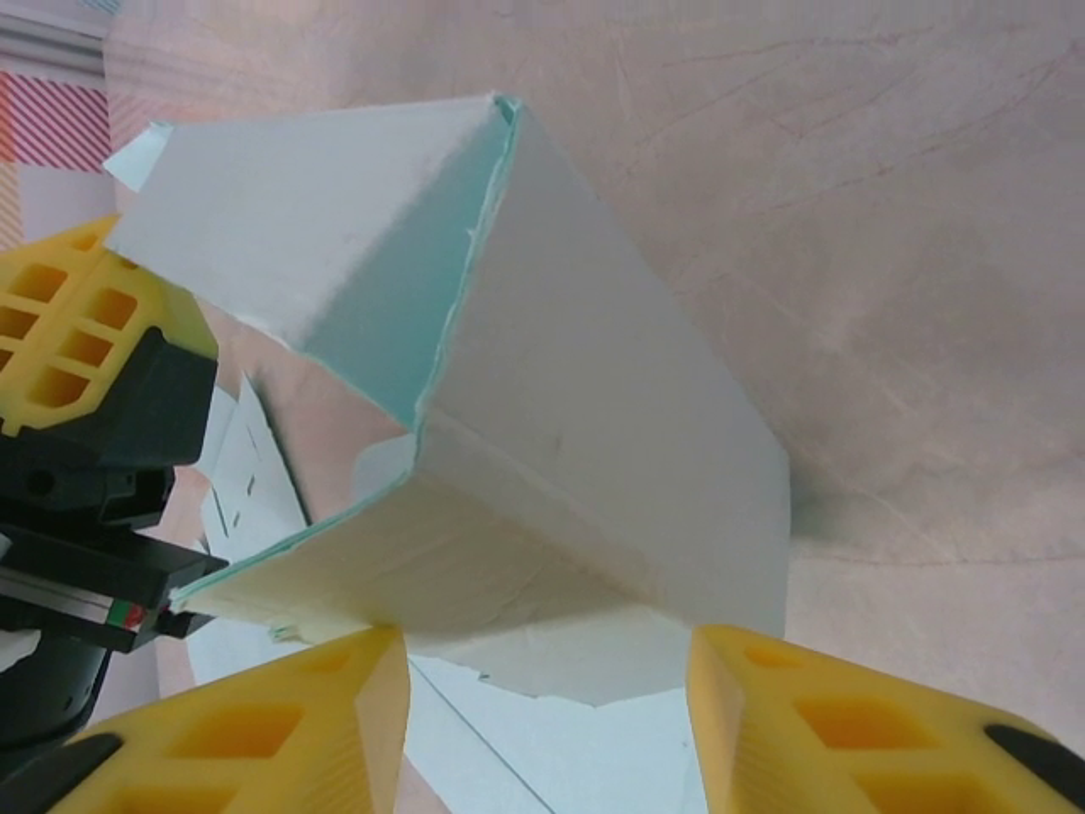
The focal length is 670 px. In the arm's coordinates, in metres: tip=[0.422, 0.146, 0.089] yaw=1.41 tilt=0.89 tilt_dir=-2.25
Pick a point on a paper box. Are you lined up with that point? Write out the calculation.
Paper box: pixel (499, 504)
Spot straight below the gripper: (593, 640)
Offset right in the image ≈ 0.013 m, ignoring height (the point only appears left of the landing spot because of the viewpoint)
Offset up in the image ≈ 0.026 m
Image right, in the arm's axes = (cos(yaw), sin(yaw)) = (cos(1.41), sin(1.41)) = (0.160, 0.987)
Image up, in the arm's axes = (-sin(yaw), cos(yaw)) = (-0.987, 0.160)
Move = offset right * image right + offset up * image up = 0.013 * (0.160, 0.987) + 0.026 * (-0.987, 0.160) = (-0.024, 0.017) m
Target = tip + move = (0.422, 0.146) + (-0.024, 0.017) = (0.398, 0.163) m
Distance to move = sqrt((-0.024)^2 + 0.017^2) = 0.029 m
Lined up (within 0.02 m)? 0.029 >= 0.02, so no
